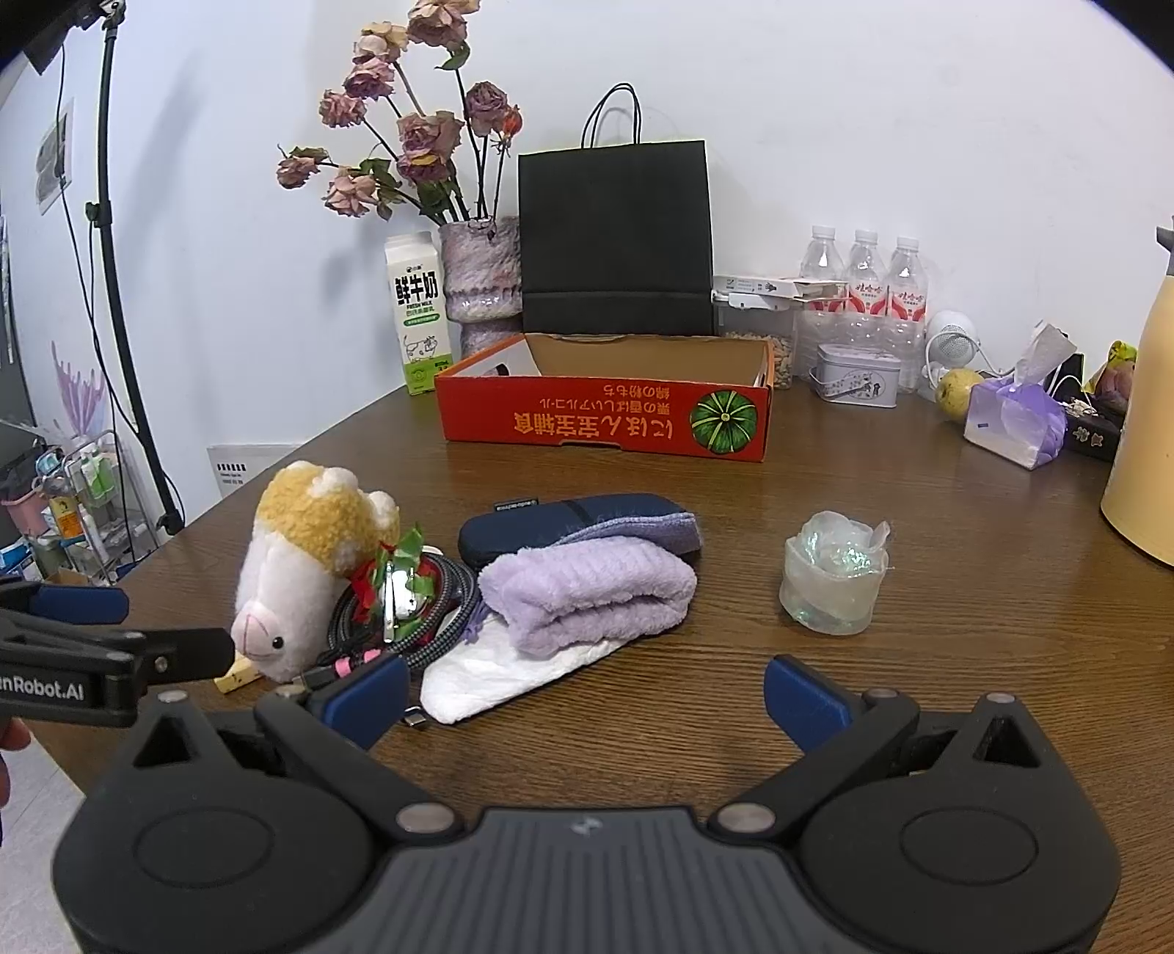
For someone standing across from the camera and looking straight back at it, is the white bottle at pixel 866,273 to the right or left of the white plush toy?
left
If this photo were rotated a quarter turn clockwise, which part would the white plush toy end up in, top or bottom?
top
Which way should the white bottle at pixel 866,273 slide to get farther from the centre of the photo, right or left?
right
